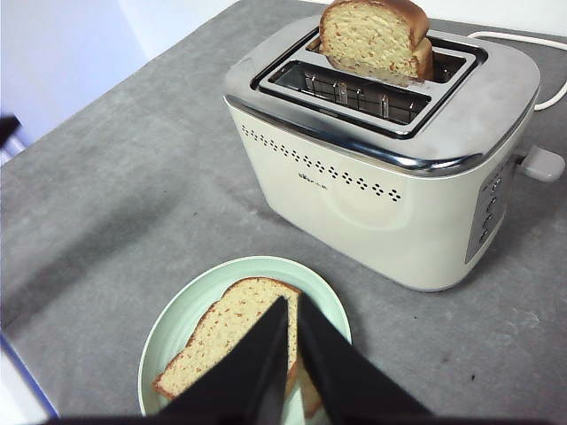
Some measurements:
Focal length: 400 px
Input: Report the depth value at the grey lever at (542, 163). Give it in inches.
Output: 12.1 inches
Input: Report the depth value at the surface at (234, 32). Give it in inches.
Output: 33.8 inches
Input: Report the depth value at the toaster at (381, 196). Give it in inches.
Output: 11.8 inches
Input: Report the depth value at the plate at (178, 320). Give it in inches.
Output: 16.4 inches
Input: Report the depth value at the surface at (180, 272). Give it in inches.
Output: 18.7 inches
